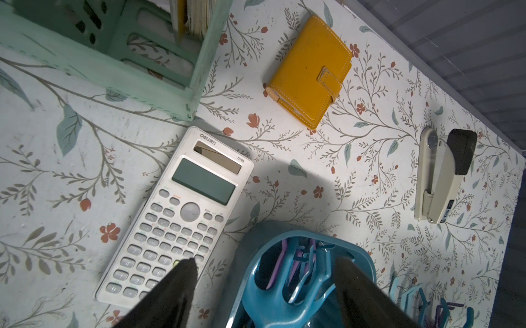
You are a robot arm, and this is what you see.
Operator: Which one is closer up, the yellow wallet at <304, 87> or the stapler at <444, 158>?
Robot: The yellow wallet.
Operator: What is the true 3D distance from the yellow wallet at <304, 87> to the stapler at <444, 158>, in inches?
Robot: Approx. 10.4 inches.
Operator: Let me know the length of the stapler at <444, 158>. Give it in inches.
Robot: Approx. 5.3 inches.
